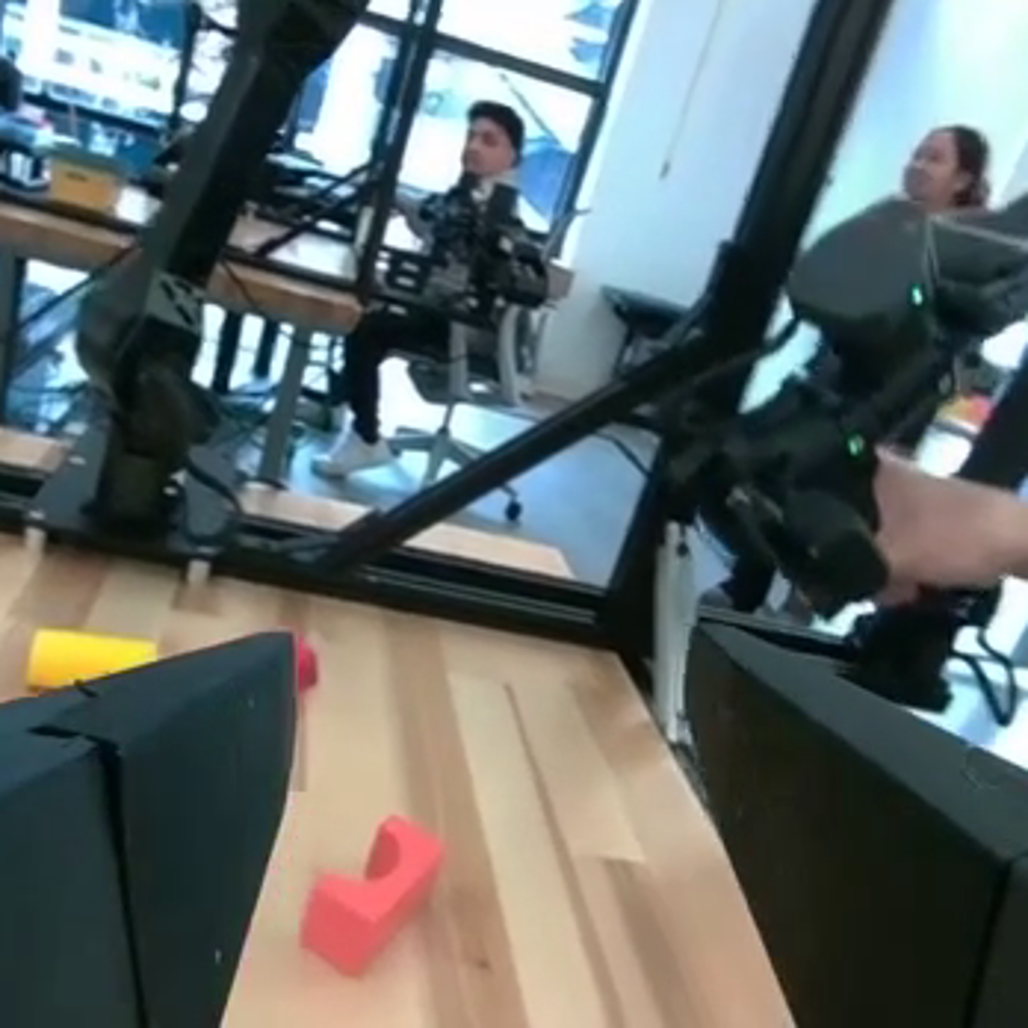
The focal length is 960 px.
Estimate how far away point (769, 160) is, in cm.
60.4
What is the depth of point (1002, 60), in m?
4.069
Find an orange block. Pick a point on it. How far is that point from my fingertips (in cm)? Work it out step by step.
Where the fingertips would meet: at (491, 672), depth ≈ 11.0 cm
Orange block: at (364, 908), depth ≈ 36.9 cm
Ahead = object depth − fingertip depth = 36.9 − 11.0 = 25.9 cm
Right of the fingertips ≈ -2.5 cm
Down from the fingertips ≈ 13.7 cm
Distance = √(ahead² + right² + down²) = √(25.9² + (-2.5)² + 13.7²) = 29.4 cm
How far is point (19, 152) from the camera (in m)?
3.491
